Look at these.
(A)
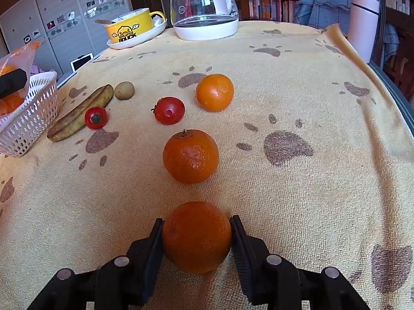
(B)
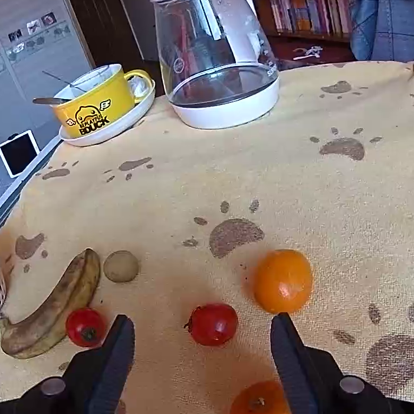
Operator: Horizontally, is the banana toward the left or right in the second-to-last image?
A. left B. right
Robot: A
